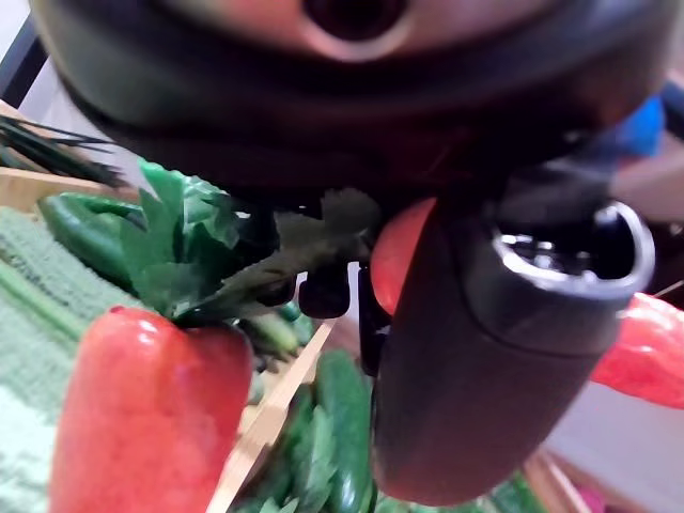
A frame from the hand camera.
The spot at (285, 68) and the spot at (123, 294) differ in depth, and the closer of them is the spot at (285, 68).
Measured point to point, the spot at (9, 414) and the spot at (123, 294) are 15 cm apart.
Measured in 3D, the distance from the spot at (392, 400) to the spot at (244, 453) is 19 cm.
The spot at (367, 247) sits 9 cm from the camera.
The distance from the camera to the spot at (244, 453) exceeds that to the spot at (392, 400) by 14 cm.
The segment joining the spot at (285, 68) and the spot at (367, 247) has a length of 5 cm.
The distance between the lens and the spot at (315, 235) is 9 cm.
